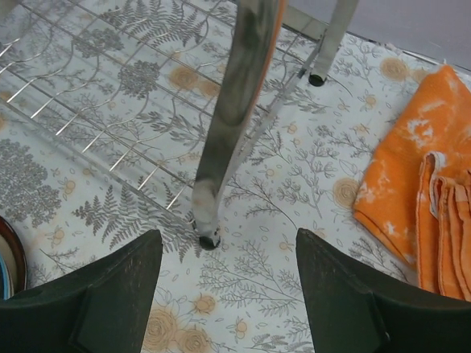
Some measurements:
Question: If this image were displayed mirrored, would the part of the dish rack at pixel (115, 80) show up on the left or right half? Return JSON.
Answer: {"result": "right"}

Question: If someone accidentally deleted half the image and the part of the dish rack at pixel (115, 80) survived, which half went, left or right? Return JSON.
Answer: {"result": "right"}

